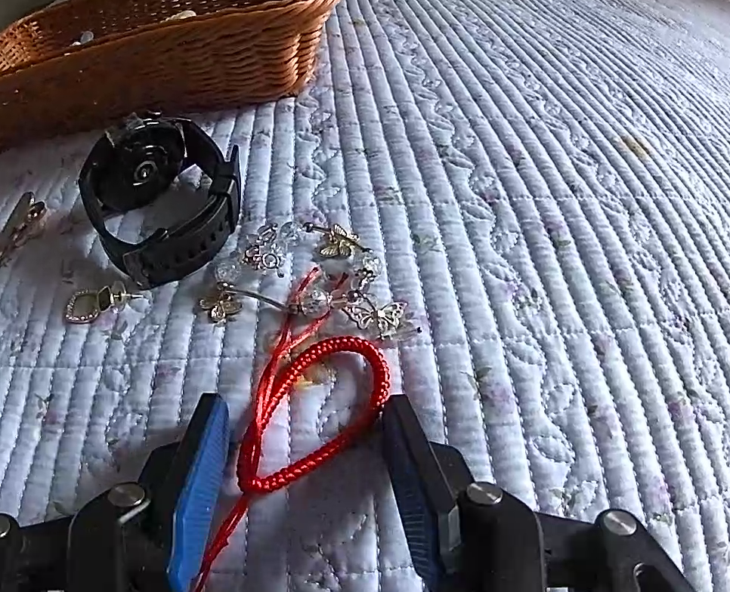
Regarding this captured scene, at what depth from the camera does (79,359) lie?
0.461 ft

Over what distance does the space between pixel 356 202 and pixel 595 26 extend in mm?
374

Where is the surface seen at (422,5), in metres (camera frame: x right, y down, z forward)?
(0.059, -0.261, 0.361)

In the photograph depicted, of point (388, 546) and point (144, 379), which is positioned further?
point (144, 379)

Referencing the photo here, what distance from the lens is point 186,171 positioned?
20.1 centimetres

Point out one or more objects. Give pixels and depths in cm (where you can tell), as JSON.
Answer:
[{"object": "gold earring", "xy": [93, 303], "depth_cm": 15.4}, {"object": "looped red cord", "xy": [308, 412]}, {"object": "butterfly charm bracelet", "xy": [315, 303]}]

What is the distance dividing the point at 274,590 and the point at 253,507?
0.077 ft

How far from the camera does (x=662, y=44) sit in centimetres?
34.8

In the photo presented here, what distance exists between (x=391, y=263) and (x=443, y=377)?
4.7cm

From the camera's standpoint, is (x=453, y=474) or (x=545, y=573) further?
(x=453, y=474)

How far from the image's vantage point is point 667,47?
0.345 m

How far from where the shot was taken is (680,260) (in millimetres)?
164

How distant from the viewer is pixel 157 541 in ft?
0.217

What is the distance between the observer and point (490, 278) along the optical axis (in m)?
0.159

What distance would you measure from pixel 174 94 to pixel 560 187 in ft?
0.668

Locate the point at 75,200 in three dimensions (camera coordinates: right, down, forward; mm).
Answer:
(-141, -47, 193)

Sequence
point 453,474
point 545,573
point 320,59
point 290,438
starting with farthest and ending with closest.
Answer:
1. point 320,59
2. point 290,438
3. point 453,474
4. point 545,573

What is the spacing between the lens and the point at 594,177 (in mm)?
196
